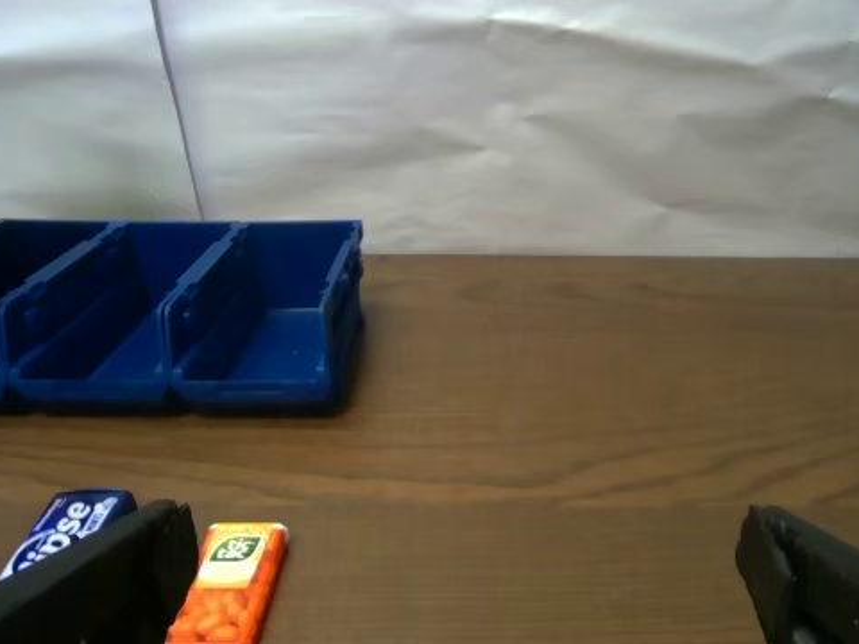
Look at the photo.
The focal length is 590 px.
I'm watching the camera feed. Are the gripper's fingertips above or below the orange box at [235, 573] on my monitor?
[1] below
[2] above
[2] above
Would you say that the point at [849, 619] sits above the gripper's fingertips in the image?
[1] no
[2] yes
[1] no
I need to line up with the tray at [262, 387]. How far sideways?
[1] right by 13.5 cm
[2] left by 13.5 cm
[2] left by 13.5 cm
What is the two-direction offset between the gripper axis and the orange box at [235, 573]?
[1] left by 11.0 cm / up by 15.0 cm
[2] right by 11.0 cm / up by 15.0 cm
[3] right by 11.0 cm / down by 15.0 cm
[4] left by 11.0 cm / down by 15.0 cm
[4] left by 11.0 cm / down by 15.0 cm
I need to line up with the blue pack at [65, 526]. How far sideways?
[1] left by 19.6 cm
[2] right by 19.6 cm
[1] left by 19.6 cm
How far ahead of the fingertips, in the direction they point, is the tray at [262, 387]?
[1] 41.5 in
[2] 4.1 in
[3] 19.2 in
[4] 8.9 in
[4] 8.9 in
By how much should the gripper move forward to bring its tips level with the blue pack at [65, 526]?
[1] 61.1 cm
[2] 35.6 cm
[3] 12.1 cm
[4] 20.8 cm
[3] 12.1 cm
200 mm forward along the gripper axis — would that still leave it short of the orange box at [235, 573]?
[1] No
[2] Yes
[1] No
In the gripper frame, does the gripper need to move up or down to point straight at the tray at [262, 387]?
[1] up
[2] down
[2] down
